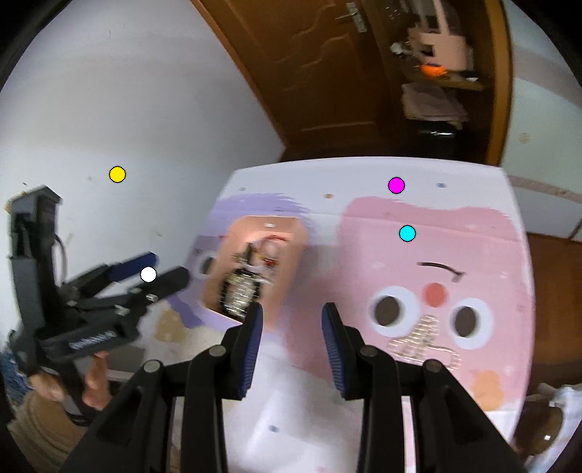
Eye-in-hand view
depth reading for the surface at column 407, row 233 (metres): 0.305
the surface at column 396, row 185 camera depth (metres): 0.356
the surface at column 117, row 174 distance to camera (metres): 0.628
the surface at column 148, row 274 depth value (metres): 0.803
